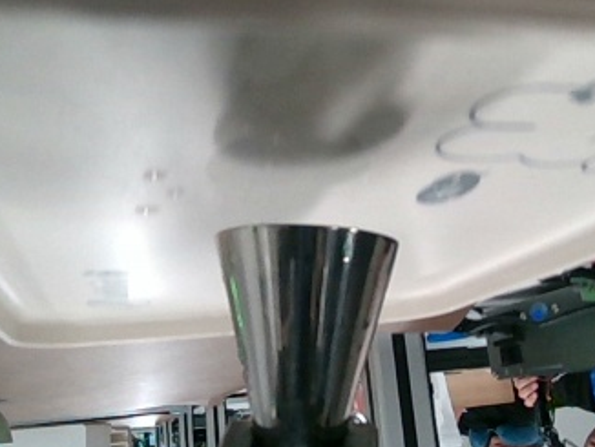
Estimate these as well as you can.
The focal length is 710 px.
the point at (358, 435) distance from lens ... 15.0 cm
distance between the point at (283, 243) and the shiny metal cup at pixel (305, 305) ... 1.3 cm
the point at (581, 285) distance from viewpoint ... 39.0 cm
